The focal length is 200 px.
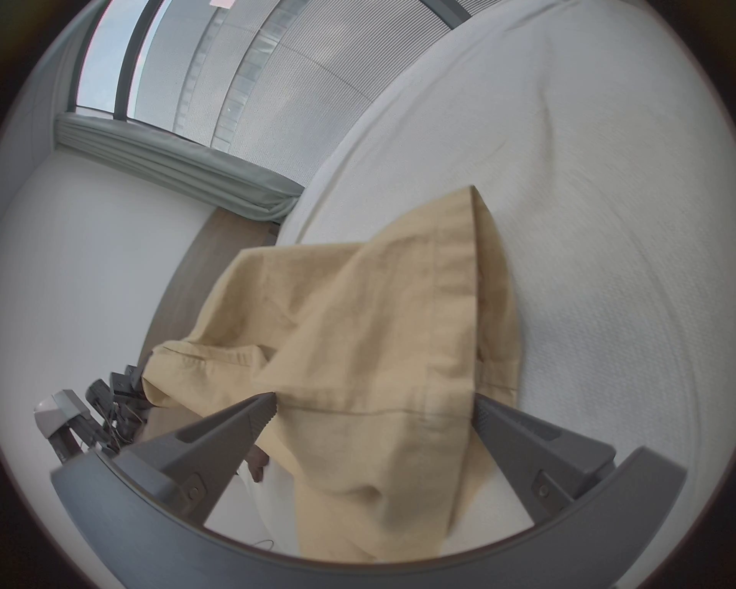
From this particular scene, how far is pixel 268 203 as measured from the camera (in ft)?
3.62

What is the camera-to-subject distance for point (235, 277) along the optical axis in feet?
0.58

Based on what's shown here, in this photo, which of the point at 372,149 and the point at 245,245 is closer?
the point at 372,149

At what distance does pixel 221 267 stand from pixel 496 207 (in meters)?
1.21

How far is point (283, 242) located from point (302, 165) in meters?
0.56

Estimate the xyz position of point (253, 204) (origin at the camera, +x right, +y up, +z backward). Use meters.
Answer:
(-0.709, 0.560, -1.064)

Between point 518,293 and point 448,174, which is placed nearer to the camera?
point 518,293

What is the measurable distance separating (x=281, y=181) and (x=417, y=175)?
1201mm

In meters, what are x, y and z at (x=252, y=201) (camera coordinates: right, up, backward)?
(-0.718, 0.585, -1.058)

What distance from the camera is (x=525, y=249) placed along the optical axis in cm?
9.0

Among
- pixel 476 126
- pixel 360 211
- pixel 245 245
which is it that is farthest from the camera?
pixel 245 245

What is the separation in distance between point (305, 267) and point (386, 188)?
16.0cm

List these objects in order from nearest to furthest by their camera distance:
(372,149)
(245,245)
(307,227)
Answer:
(372,149) < (307,227) < (245,245)

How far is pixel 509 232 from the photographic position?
10.0cm

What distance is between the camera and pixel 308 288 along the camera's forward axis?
0.16m

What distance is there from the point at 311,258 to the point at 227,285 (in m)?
0.10

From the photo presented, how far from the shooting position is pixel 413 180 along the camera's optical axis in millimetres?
196

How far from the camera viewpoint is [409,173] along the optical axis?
0.21 metres

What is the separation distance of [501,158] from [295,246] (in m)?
0.18

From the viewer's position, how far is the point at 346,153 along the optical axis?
1.804 feet

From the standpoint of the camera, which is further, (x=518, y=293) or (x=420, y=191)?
(x=420, y=191)

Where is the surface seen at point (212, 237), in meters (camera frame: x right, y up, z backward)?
(-0.911, 0.342, -0.957)

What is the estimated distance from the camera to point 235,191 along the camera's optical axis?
3.215 ft
